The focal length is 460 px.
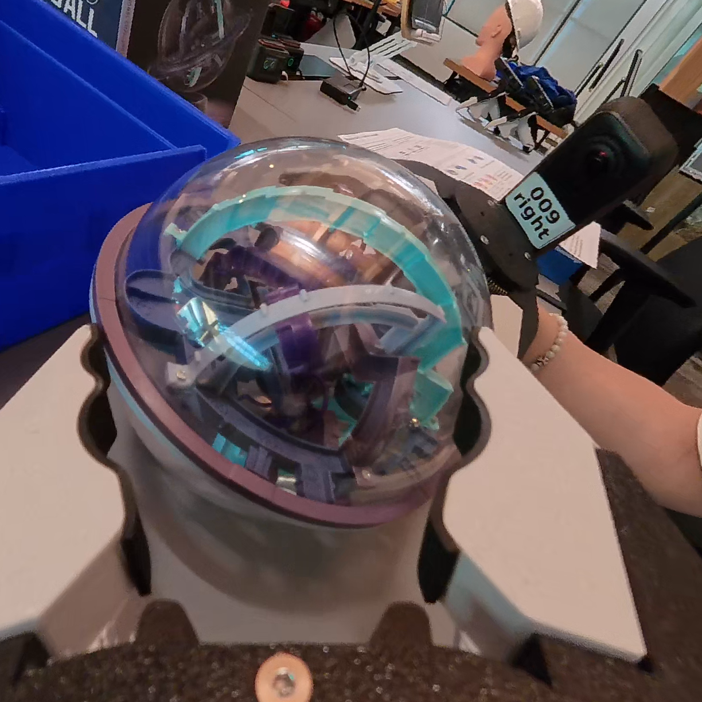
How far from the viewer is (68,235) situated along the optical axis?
0.620ft

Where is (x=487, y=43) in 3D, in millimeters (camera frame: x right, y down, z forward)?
(667, -1602, 2637)

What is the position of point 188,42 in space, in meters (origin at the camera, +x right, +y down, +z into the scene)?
(-0.158, -0.287, 0.426)

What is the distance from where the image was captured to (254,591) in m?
0.192

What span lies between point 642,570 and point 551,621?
0.018 meters

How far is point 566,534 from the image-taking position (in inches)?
2.97

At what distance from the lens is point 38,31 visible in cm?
27.5

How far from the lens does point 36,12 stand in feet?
0.888

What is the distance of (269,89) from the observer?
760 millimetres

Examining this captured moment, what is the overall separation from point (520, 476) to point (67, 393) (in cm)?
9.2

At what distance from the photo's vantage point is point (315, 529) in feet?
0.750

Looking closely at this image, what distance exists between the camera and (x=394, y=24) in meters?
4.455

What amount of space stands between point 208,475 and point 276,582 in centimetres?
11.0

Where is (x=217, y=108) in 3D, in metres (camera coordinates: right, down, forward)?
(-0.157, -0.270, 0.513)

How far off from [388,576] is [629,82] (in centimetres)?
423.8

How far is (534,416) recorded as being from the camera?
0.330 ft
